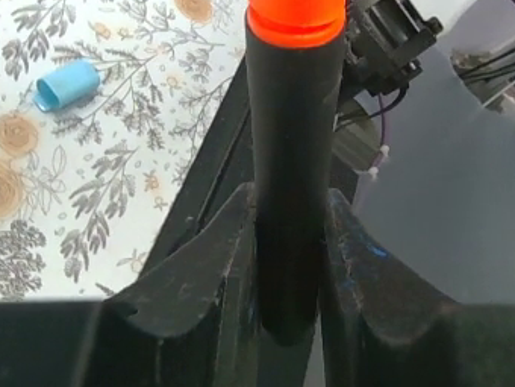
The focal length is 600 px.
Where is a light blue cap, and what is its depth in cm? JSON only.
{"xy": [76, 81], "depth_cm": 40.6}
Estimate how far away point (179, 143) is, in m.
0.46
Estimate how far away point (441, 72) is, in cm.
79.6
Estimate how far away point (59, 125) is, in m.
0.40
